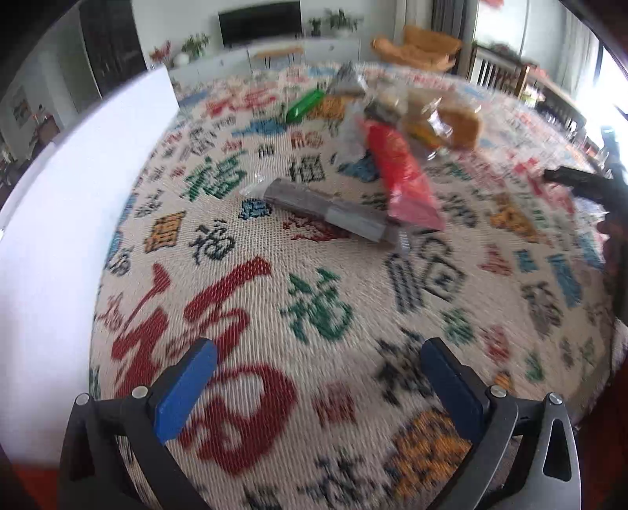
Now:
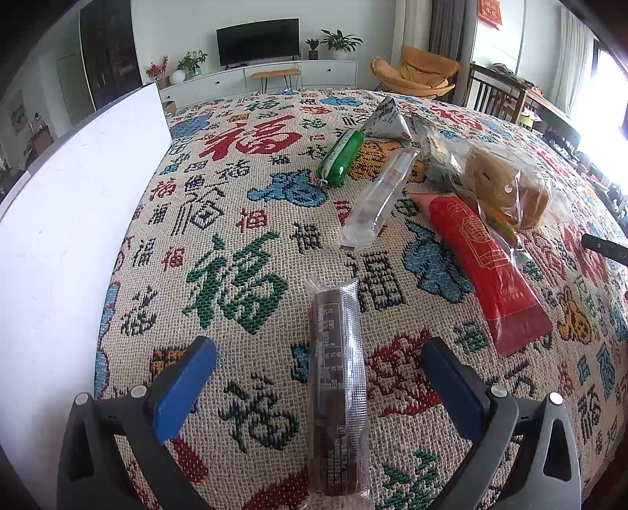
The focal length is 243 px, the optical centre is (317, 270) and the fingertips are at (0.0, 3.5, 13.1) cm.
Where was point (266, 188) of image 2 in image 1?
[245, 128]
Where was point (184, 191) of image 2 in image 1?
[189, 137]
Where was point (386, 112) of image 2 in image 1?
[347, 74]
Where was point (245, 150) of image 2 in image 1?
[235, 109]
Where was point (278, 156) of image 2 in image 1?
[258, 111]
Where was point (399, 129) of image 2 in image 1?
[356, 86]
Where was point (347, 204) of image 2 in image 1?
[300, 133]
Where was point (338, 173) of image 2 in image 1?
[295, 114]
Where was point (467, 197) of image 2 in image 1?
[402, 124]
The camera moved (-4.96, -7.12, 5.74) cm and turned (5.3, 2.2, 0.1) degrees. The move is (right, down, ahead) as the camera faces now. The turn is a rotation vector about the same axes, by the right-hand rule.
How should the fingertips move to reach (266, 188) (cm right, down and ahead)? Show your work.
Same point in image 1: (245, 128)
Lens distortion: too large to triangulate
Estimated depth ≈ 18.6 cm
Right of the camera ≈ -4.2 cm
Down from the camera ≈ -6.6 cm
Offset = (right, down, depth) − fingertips = (-4.2, -6.6, 18.6) − (0.0, 3.5, 13.1) = (-4.2, -10.1, 5.5) cm
Is that point where the fingertips would close? no
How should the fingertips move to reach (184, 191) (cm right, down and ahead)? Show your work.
Same point in image 1: (189, 137)
Lens distortion: too large to triangulate
Estimated depth ≈ 18.9 cm
Right of the camera ≈ -12.1 cm
Down from the camera ≈ -7.2 cm
Offset = (right, down, depth) − fingertips = (-12.1, -7.2, 18.9) − (0.0, 3.5, 13.1) = (-12.1, -10.7, 5.8) cm
Is that point where the fingertips would close? no
